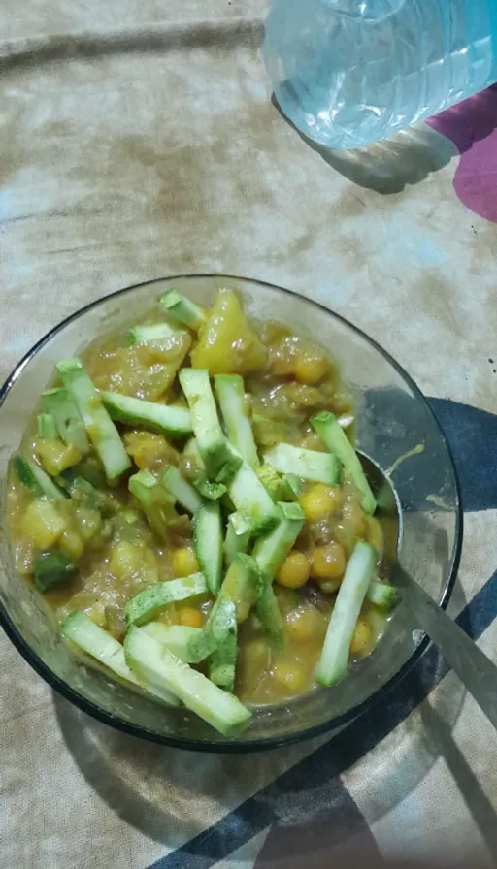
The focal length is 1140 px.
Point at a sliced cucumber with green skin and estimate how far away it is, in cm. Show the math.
Position in the image: (347, 614)
Edges: (325, 686), (366, 544)
Span in pixels = √((366 − 325)² + (686 − 544)²) = 148 px
Real span ≈ 4.4 cm
Distance from the camera = focal length × real span / span in pixels = 1140 × 4.4 / 148 = 33.9 cm
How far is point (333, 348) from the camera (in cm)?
38.8
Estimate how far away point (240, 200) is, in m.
0.456
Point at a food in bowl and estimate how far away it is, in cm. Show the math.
Position in the image: (202, 510)
Edges: (132, 324), (280, 700)
Span in pixels = √((280 − 132)² + (700 − 324)²) = 404 px
Real span ≈ 12.3 cm
Distance from the camera = focal length × real span / span in pixels = 1140 × 12.3 / 404 = 34.7 cm
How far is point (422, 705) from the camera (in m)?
0.371
